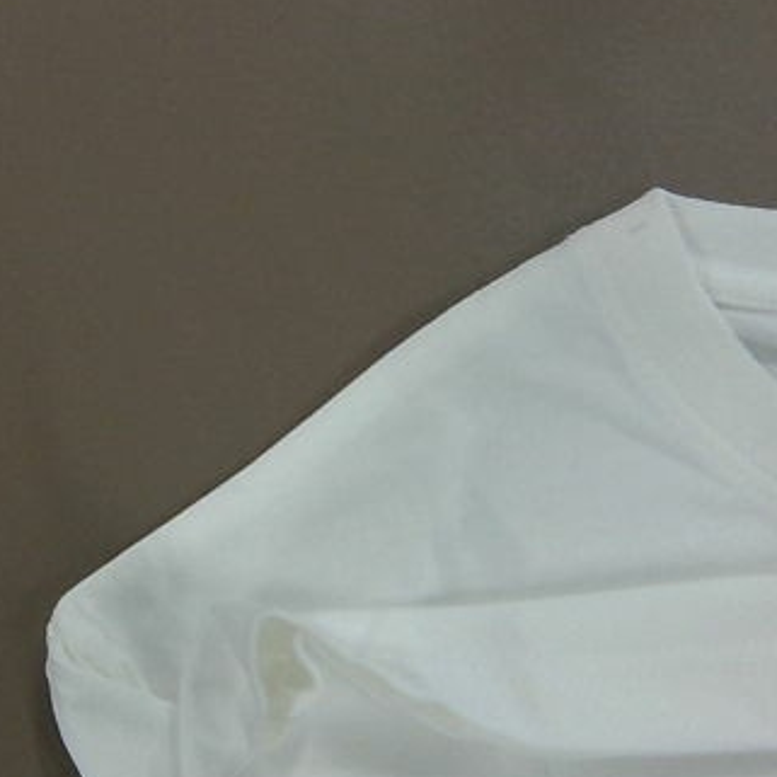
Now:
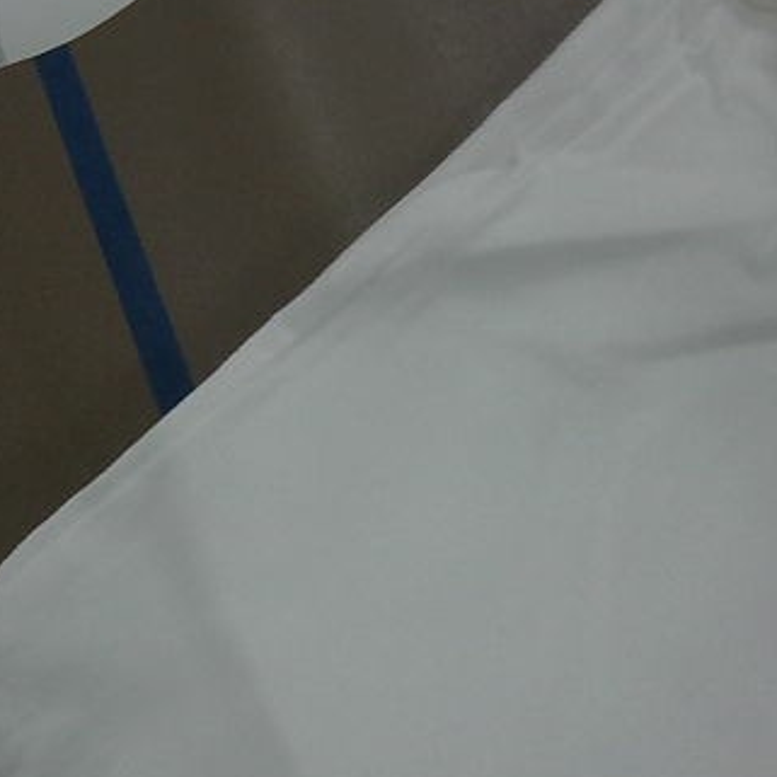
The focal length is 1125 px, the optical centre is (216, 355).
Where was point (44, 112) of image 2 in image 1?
out of view
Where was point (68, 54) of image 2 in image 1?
out of view
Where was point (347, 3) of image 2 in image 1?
out of view
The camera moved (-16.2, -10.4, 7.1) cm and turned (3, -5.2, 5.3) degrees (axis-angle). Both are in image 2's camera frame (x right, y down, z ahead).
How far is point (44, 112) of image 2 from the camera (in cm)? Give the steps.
Same point in image 1: out of view, so can't triangulate
Depth by eye ~ 29.9 cm
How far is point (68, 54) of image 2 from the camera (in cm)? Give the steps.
Same point in image 1: out of view, so can't triangulate
Depth by eye ~ 30.3 cm
